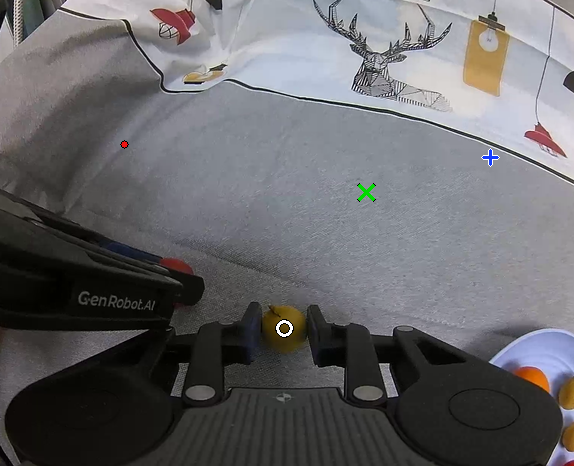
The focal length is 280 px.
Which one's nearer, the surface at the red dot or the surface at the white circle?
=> The surface at the white circle.
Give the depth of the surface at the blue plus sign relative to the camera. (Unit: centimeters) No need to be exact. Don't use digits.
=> Twenty-three centimetres.
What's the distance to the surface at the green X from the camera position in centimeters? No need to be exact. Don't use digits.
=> Twenty-two centimetres.
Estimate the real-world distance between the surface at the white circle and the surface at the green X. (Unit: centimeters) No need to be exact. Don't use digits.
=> Fourteen centimetres.
